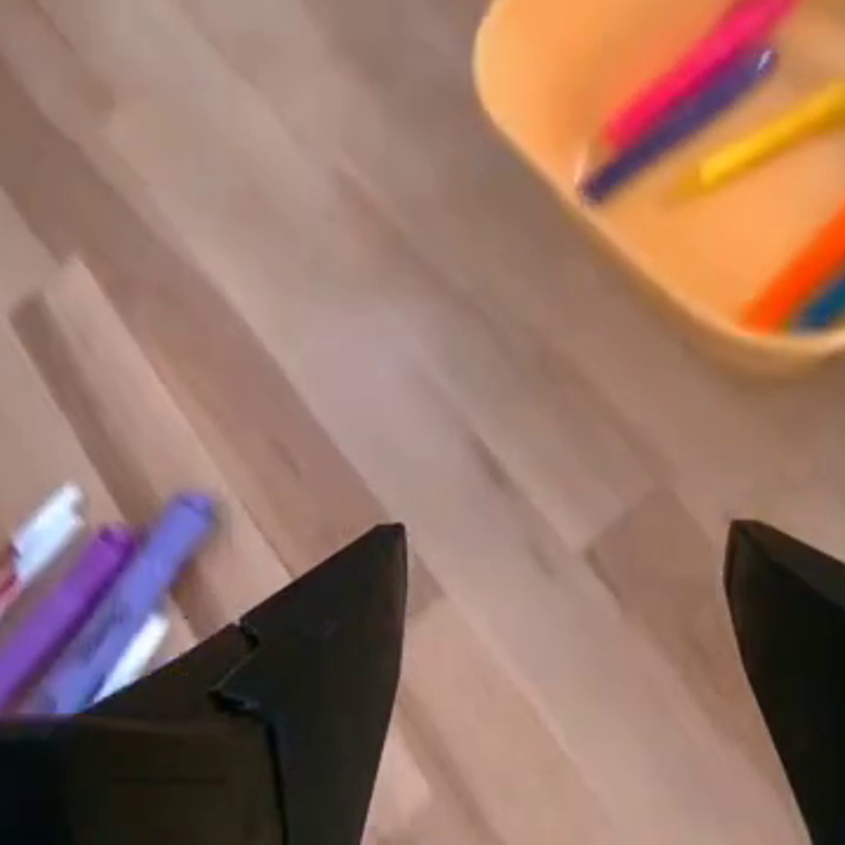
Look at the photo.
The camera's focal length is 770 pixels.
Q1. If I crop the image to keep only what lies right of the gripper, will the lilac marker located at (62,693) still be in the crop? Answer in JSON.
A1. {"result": "no"}

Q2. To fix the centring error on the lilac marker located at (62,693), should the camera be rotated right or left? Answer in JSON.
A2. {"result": "left"}

